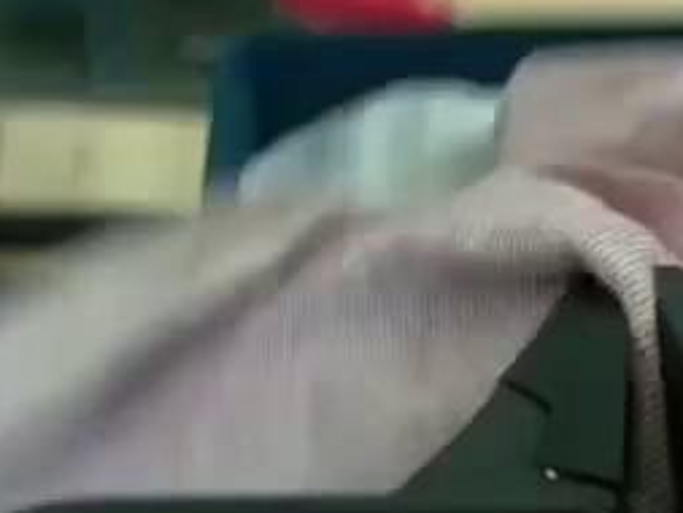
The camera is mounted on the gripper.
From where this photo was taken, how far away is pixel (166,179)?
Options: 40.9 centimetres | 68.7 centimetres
68.7 centimetres
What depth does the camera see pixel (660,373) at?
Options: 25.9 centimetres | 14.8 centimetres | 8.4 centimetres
8.4 centimetres
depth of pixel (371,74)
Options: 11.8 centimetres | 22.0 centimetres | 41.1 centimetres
41.1 centimetres
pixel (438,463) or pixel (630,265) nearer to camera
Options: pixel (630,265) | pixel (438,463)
pixel (438,463)
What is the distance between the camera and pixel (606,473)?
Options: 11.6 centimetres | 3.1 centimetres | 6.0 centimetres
6.0 centimetres
